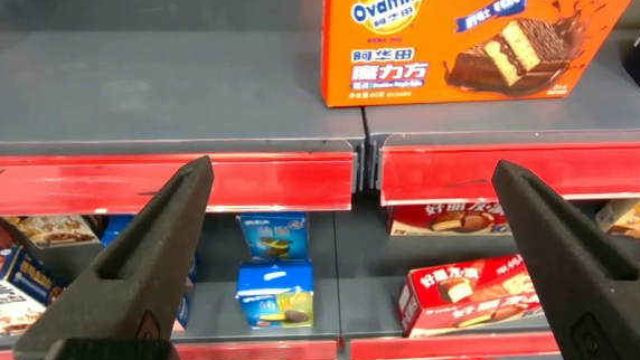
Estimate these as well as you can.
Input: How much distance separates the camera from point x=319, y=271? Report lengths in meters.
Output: Maybe 0.60 m.
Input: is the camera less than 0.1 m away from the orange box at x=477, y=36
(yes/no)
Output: No
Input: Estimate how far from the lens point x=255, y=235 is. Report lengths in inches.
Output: I'd estimate 22 in.
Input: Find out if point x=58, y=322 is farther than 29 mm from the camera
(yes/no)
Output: Yes
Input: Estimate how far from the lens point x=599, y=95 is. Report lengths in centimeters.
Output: Its depth is about 26 cm.
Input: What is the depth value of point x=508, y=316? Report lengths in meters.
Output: Close to 0.52 m.
